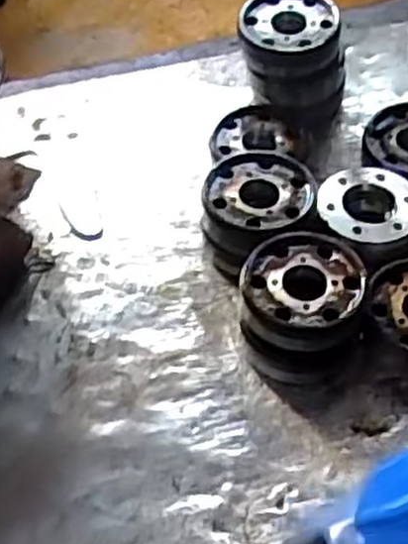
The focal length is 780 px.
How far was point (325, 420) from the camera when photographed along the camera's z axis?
2.393ft

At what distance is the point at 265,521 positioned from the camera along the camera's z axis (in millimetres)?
661

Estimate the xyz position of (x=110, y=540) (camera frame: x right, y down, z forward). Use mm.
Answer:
(-79, 227, 661)

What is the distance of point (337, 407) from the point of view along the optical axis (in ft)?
2.418

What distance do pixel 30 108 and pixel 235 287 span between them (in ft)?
1.182

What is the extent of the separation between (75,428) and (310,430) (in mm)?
217

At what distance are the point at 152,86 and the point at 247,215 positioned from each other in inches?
10.77

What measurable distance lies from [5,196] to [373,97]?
0.474 m

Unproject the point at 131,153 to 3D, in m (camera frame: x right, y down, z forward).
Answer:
(-0.084, -0.138, 0.911)

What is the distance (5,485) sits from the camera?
2.263 feet

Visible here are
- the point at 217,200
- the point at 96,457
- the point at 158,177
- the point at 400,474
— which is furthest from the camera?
the point at 158,177

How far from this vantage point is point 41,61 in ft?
3.547

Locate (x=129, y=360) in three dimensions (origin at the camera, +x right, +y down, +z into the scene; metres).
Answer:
(-0.072, 0.086, 0.760)

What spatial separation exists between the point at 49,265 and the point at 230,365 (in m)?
0.225

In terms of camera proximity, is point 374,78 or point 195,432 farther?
point 374,78

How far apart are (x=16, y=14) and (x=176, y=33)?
0.240 m

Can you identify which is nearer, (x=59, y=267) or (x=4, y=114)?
(x=59, y=267)

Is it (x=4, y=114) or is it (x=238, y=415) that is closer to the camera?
(x=238, y=415)

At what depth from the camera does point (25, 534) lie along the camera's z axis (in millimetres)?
665

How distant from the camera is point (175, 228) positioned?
0.857m

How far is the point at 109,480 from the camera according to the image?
2.267 ft

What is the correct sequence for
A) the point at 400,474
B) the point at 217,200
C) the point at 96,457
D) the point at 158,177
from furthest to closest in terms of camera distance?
the point at 158,177 > the point at 217,200 > the point at 96,457 > the point at 400,474

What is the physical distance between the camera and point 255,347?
0.758 metres
